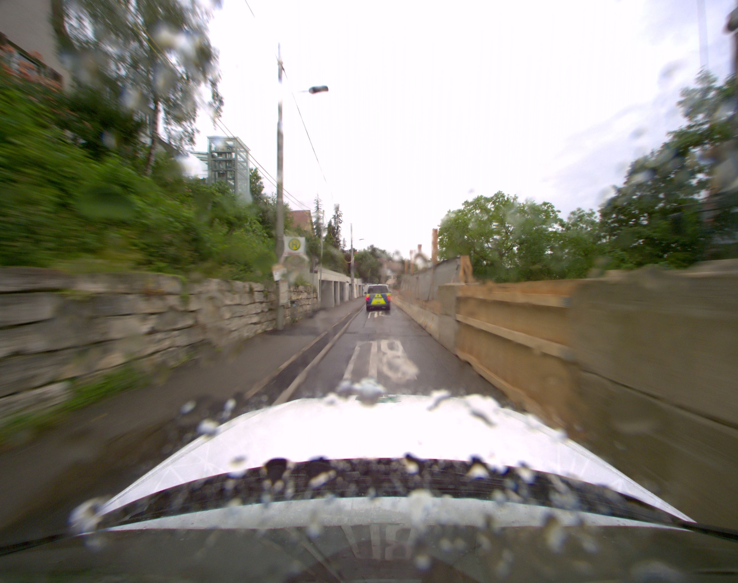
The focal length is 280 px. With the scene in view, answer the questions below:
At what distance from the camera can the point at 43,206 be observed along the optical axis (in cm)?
415

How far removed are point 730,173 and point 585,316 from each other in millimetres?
4702

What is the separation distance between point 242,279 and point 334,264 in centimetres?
4297

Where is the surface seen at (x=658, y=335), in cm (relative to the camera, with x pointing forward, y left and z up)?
(177, -182, -29)

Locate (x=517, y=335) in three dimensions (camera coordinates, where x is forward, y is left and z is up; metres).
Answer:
(3.57, -1.85, -0.58)

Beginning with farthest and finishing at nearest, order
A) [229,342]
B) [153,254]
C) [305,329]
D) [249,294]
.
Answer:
[305,329]
[249,294]
[229,342]
[153,254]

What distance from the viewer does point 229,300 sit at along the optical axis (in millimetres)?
7269

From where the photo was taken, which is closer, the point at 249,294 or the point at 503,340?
the point at 503,340

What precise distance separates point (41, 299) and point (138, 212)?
10.4ft

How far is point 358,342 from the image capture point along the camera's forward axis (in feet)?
25.5

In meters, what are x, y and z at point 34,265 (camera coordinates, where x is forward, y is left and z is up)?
(3.22, 3.96, 0.29)

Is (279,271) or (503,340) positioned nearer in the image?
(503,340)

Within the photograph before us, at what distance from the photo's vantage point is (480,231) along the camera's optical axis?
88.2ft

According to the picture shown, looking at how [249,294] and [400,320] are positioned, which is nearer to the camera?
[249,294]

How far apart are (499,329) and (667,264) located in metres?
2.28

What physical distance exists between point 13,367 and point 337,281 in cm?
2348

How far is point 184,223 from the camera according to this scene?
714 cm

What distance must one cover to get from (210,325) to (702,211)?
32.1 feet

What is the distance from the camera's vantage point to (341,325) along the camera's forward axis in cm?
1080

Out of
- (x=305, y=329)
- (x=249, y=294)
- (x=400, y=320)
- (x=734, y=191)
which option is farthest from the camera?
(x=400, y=320)

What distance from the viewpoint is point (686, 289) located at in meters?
1.63

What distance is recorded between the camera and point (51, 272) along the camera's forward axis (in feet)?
11.1

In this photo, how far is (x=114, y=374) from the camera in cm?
392
